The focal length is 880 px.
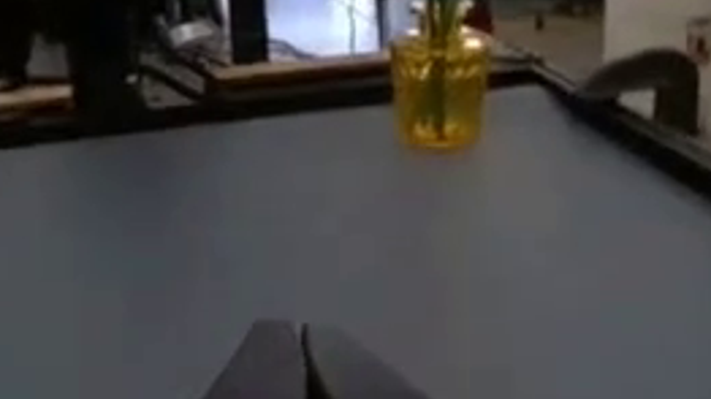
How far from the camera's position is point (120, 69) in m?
0.699

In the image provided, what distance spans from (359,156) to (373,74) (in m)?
0.174

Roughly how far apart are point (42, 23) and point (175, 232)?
25.3 centimetres

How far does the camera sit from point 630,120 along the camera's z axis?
2.168 feet

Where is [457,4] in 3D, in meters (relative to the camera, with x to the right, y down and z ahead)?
(0.069, -0.139, 0.650)

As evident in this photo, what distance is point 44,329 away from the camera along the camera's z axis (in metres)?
0.436

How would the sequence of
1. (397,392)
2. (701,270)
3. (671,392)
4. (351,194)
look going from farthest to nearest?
(351,194)
(701,270)
(671,392)
(397,392)

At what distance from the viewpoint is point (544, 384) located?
39.9cm

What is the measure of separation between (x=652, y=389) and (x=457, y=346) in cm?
8.4

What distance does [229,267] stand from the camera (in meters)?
0.497

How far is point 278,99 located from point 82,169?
184 mm

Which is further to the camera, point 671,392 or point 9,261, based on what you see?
point 9,261

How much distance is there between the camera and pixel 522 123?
2.319 ft

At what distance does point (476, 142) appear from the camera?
67.2cm

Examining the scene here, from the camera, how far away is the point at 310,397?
8.4 cm

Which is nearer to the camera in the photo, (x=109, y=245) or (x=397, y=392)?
(x=397, y=392)

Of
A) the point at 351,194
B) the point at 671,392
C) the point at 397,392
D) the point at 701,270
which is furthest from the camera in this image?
the point at 351,194

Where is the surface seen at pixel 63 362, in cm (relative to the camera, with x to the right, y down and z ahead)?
(-14.1, 7.9, 41.0)

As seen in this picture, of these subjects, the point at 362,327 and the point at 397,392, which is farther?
the point at 362,327

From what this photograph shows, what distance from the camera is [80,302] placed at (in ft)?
1.514

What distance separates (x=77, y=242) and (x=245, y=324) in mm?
150

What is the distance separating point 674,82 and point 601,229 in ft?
0.761

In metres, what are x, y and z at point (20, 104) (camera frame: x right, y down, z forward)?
(-0.287, -0.081, 0.721)
